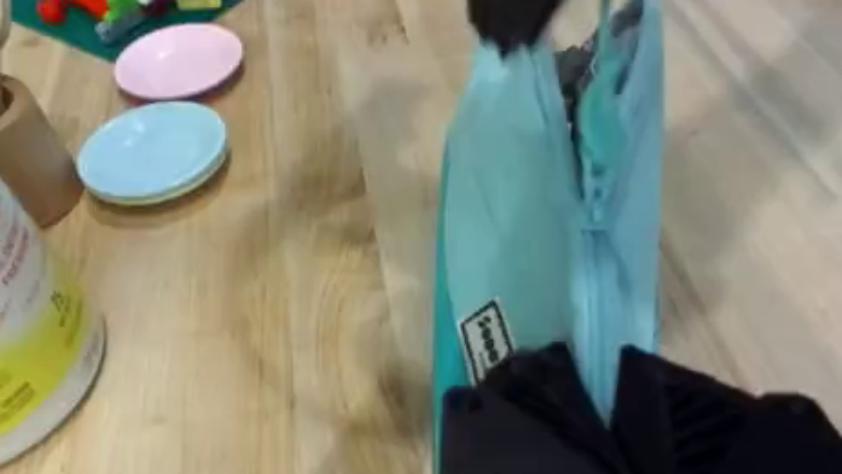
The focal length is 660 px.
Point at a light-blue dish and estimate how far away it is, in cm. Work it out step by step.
Position in the image: (155, 151)
Endpoints: (78, 175), (226, 133)
Size in pixels = √((226 - 78)² + (175 - 133)²) = 154 px
Physical size ≈ 7.8 cm
Distance from the camera = focal length × physical size / size in pixels = 660 × 7.8 / 154 = 33.4 cm
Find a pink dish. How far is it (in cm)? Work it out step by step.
Position in the image: (178, 60)
Endpoints: (116, 67), (244, 56)
Size in pixels = √((244 - 116)² + (67 - 56)²) = 128 px
Physical size ≈ 8.0 cm
Distance from the camera = focal length × physical size / size in pixels = 660 × 8.0 / 128 = 41.2 cm
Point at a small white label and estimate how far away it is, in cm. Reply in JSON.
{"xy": [489, 338], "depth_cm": 21.2}
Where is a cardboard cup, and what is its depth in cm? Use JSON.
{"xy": [15, 138], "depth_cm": 31.1}
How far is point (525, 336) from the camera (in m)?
0.20
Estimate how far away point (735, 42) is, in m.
0.41
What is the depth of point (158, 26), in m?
0.45
